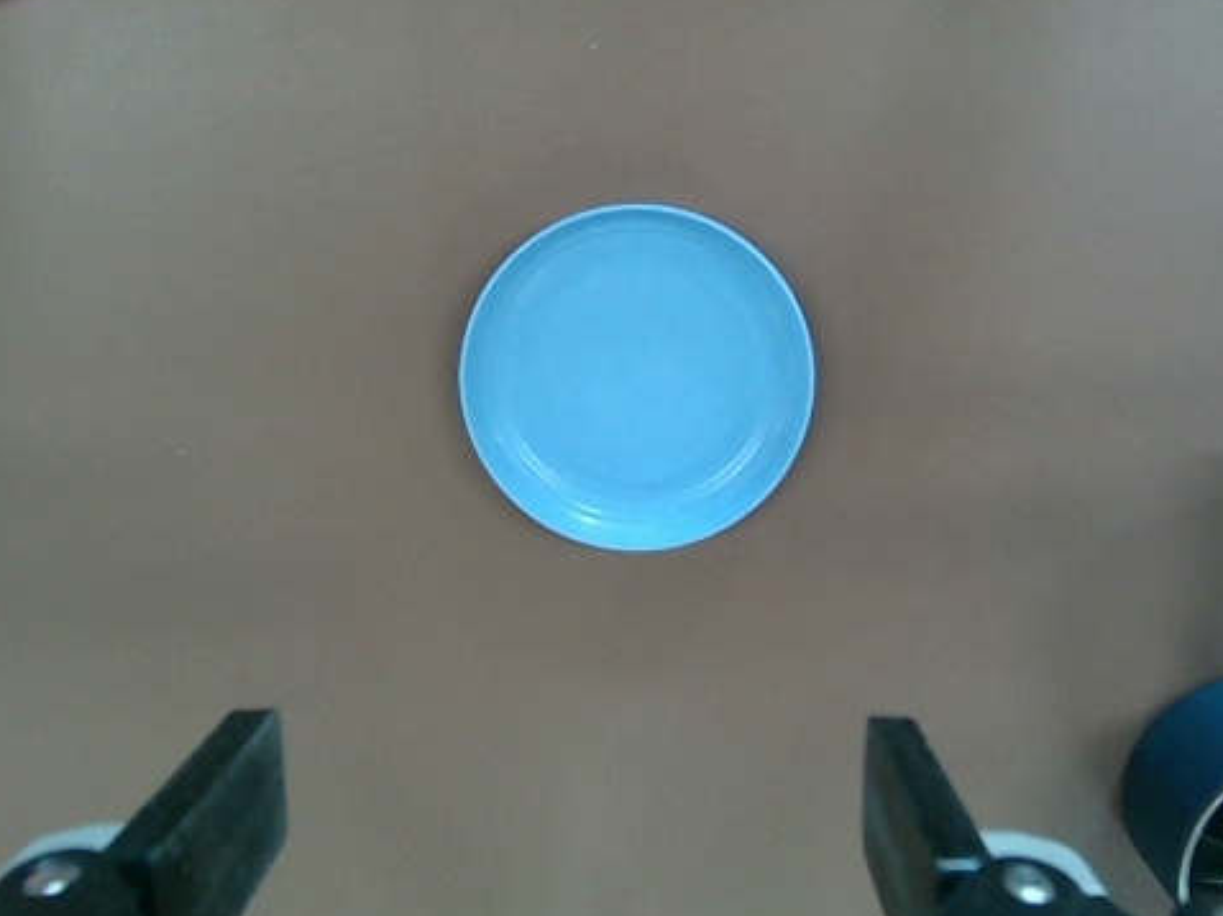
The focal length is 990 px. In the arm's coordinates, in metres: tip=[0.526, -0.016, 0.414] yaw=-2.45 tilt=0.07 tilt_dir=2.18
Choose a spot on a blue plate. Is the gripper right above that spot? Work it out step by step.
Blue plate: pixel (638, 349)
Spot straight below the gripper: (626, 350)
Gap right in the picture ≈ 0.007 m
Gap up in the picture ≈ 0.001 m
Picture right, in the arm's axes = (cos(yaw), sin(yaw)) = (cos(-2.45), sin(-2.45)) = (-0.770, -0.638)
Picture up, in the arm's axes = (-sin(yaw), cos(yaw)) = (0.638, -0.770)
Move = gap right × picture right + gap up × picture up = 0.007 × (-0.770, -0.638) + 0.001 × (0.638, -0.770) = (-0.005, -0.005) m
Target = tip + move = (0.526, -0.016) + (-0.005, -0.005) = (0.521, -0.021) m
Distance to move = √((-0.005)² + (-0.005)²) = 0.007 m
Lined up (within 0.02 m)? 0.007 < 0.02, so yes
